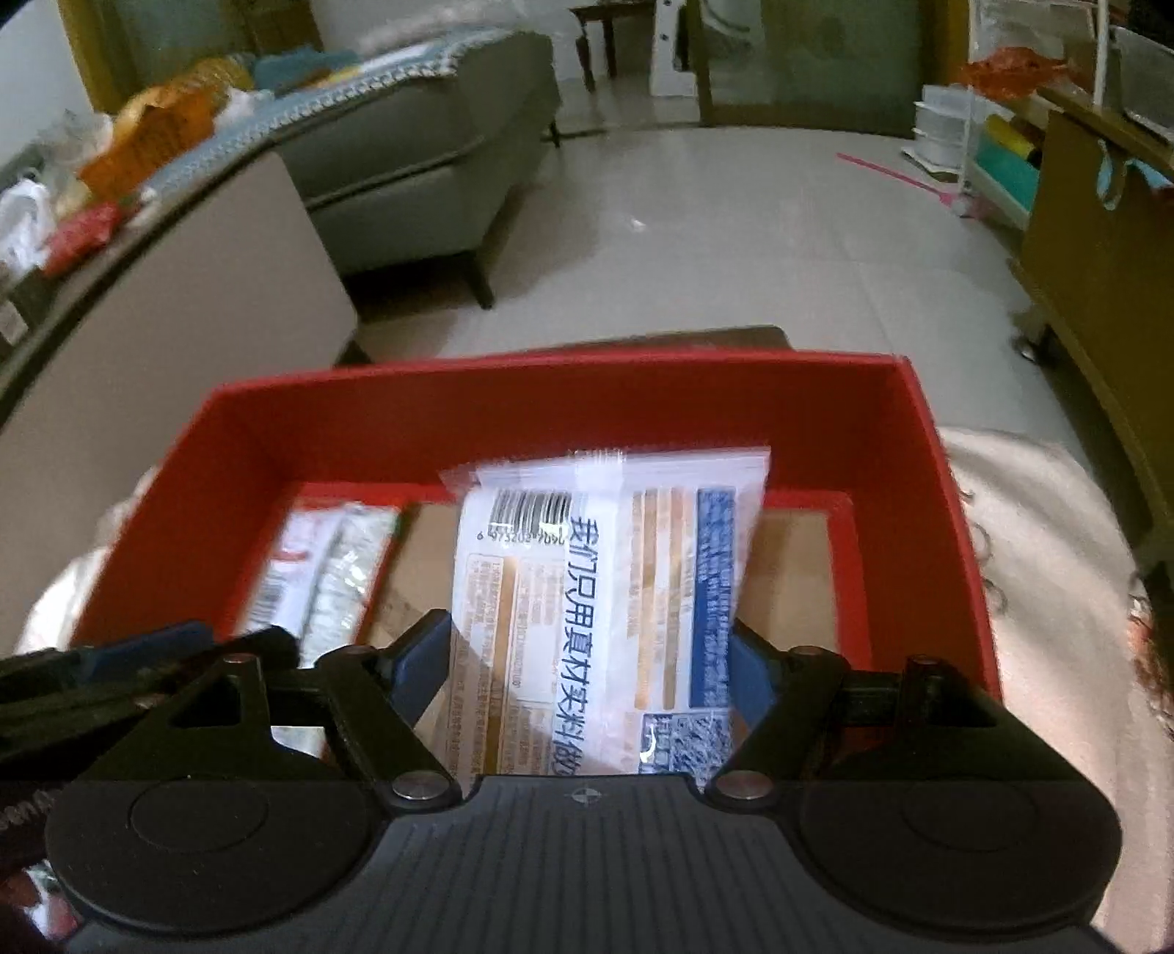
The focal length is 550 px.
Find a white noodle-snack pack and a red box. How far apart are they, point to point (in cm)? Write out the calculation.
White noodle-snack pack: at (601, 571), depth: about 13.7 cm
Red box: at (845, 425), depth: about 17.0 cm
Difference across the image: about 9.4 cm
Depth difference = 17.0 - 13.7 = 3.3 cm
Total distance = sqrt(difference across the image^2 + depth difference^2) = sqrt(9.4^2 + 3.3^2) = 10.0 cm
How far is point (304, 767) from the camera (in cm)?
5.4
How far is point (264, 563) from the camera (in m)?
0.227
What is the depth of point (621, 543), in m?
0.138
